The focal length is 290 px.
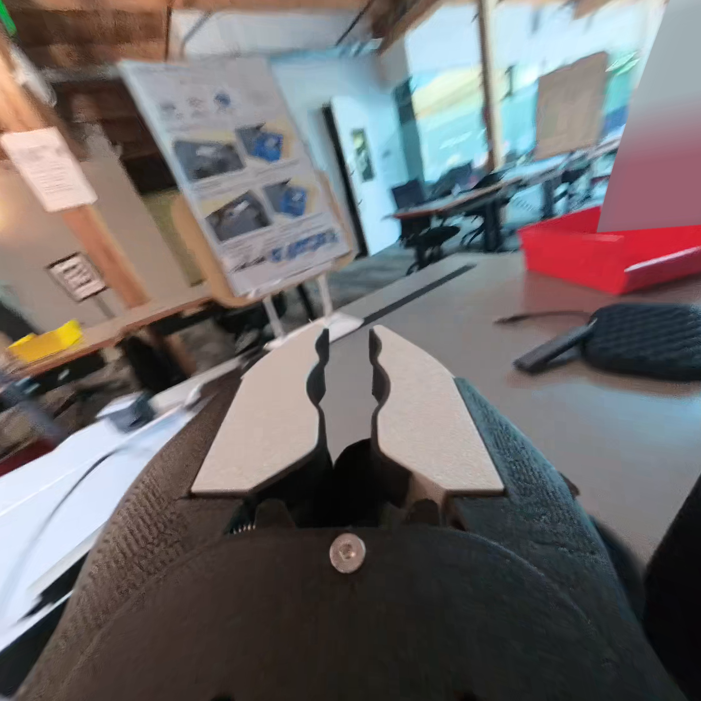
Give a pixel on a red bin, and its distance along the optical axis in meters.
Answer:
[606, 258], 0.508 meters

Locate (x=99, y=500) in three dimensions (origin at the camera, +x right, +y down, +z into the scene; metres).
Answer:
(-0.276, 0.165, 0.323)

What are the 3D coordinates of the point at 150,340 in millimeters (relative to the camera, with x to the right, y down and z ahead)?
(-1331, -64, 1955)

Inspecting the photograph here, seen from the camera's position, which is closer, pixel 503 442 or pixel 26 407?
pixel 503 442

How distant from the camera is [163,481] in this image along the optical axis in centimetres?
6.5

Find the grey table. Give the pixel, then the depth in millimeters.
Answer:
(577, 435), 304 millimeters

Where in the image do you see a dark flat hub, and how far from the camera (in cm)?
(546, 351), 40.4 cm

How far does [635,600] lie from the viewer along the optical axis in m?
0.179

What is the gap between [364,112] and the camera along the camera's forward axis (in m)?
4.910

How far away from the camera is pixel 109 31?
345.4cm

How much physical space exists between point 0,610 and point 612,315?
77.4 cm

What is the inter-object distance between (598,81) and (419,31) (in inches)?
197.93

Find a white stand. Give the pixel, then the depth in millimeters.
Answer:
(242, 182), 602 millimeters

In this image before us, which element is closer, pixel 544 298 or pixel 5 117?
pixel 544 298

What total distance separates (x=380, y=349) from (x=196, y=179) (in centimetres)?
64.4

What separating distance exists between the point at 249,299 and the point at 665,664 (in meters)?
0.658

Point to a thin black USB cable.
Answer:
(531, 315)

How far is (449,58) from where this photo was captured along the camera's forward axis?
482.5cm

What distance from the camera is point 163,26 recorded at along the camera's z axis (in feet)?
11.690

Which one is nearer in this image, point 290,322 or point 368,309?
point 368,309

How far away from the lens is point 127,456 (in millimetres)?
344

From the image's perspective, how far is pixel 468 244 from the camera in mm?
4050
